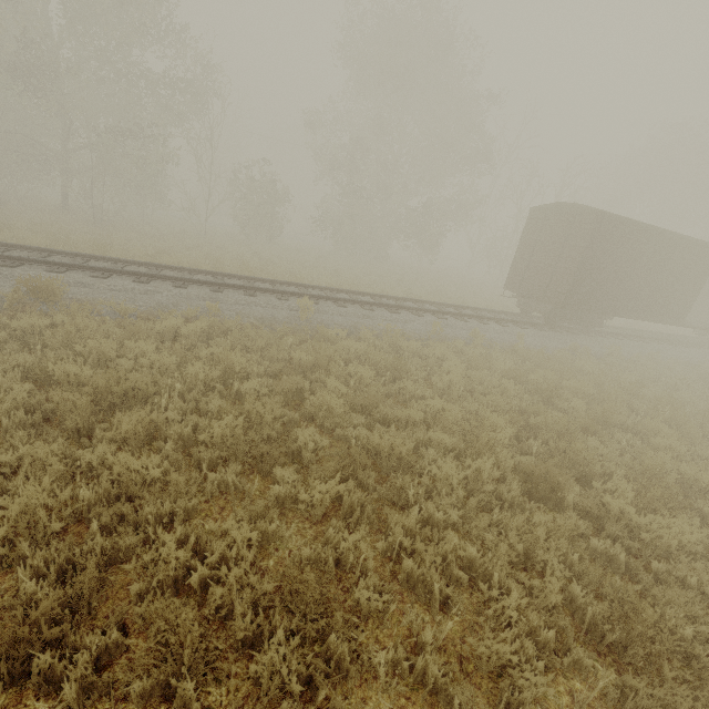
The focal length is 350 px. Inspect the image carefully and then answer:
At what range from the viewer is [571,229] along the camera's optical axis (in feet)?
45.3

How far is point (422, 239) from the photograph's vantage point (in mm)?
27766

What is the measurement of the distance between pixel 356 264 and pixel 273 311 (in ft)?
56.4

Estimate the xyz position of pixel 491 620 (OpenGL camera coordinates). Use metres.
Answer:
(1.33, -2.59, -3.45)

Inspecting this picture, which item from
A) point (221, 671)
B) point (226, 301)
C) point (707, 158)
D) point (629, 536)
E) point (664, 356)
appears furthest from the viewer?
point (707, 158)

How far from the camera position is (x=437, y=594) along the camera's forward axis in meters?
3.45

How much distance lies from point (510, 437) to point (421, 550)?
3513mm

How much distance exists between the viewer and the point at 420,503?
15.3 ft

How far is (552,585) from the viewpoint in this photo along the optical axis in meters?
4.00

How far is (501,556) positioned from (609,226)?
45.8ft

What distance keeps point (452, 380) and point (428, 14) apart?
28033mm

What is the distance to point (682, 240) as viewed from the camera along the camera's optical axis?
1461cm

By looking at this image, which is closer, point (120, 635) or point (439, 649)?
point (120, 635)

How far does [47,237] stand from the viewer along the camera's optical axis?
543 inches

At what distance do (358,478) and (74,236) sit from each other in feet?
57.8

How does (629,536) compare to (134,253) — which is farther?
(134,253)

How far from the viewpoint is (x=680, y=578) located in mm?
4336

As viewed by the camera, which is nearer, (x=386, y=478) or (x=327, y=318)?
(x=386, y=478)

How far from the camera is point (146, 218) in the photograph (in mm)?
26312

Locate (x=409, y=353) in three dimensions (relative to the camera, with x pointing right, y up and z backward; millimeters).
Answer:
(1482, 15, -9578)

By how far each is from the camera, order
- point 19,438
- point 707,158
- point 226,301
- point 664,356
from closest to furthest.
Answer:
1. point 19,438
2. point 226,301
3. point 664,356
4. point 707,158

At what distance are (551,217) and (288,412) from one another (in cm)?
1425
